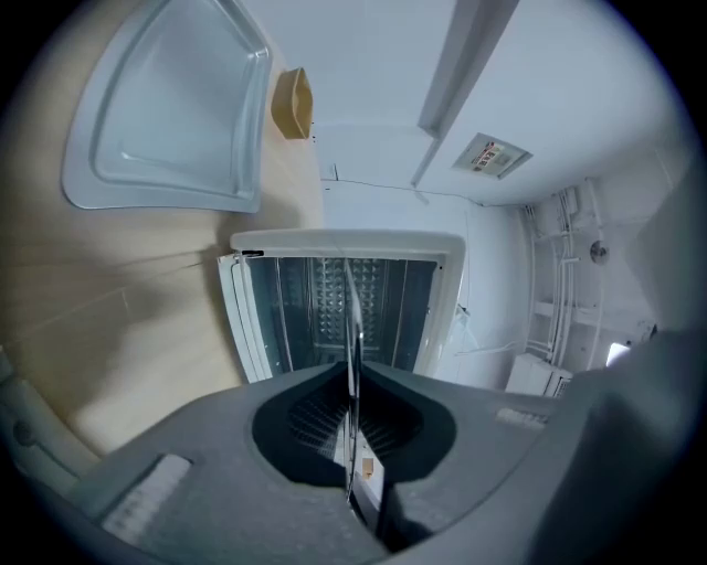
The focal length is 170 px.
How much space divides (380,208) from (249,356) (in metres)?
1.670

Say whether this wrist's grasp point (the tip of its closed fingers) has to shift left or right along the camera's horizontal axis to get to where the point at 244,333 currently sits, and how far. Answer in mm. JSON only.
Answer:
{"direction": "left", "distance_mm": 133}

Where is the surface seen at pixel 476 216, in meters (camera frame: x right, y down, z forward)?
(1.480, -0.729, 1.580)

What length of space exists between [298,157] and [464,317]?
511 mm

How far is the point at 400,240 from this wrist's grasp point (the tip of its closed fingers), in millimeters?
105

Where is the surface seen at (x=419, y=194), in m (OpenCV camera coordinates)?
(0.742, -0.895, 1.562)

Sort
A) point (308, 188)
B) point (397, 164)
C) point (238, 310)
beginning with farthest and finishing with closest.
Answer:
point (397, 164) > point (308, 188) > point (238, 310)

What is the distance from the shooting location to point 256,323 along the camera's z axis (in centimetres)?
19.9

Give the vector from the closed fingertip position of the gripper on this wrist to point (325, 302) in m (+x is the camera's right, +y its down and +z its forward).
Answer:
(-0.069, 0.008, 0.323)

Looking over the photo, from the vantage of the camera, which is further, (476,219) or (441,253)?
(476,219)

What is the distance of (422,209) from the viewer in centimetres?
157.5

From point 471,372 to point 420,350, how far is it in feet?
7.440

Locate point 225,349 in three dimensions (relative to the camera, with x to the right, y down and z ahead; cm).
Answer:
(-15.6, 8.9, 17.6)

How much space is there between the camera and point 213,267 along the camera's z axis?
0.160 m

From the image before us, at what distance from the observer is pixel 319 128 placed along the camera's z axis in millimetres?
922

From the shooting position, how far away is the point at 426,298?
0.579 ft

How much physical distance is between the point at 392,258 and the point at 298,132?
0.338m

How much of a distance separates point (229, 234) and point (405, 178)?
170.2 centimetres

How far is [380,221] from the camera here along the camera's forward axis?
158.1cm

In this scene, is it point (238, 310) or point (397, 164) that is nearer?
point (238, 310)

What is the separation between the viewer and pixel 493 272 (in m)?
1.585

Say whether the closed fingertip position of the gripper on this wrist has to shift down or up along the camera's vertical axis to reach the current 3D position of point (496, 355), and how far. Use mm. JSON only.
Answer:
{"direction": "down", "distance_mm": 908}

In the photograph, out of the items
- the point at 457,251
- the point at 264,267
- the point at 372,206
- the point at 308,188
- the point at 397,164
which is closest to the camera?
the point at 457,251

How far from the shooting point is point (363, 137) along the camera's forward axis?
99.8 cm

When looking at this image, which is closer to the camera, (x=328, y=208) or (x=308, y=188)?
(x=308, y=188)

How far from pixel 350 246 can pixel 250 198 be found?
0.160 m

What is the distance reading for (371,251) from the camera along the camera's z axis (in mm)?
154
